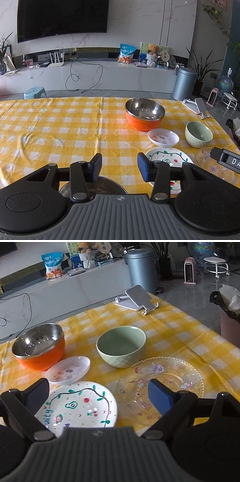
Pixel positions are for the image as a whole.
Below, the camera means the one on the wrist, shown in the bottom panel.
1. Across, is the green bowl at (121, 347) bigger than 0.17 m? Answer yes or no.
no
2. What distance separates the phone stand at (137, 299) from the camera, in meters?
around 0.526 m
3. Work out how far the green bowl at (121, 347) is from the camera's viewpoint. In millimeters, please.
around 391 mm
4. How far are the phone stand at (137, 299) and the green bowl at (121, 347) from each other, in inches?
around 7.7 in
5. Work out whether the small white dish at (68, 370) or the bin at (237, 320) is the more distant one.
the bin
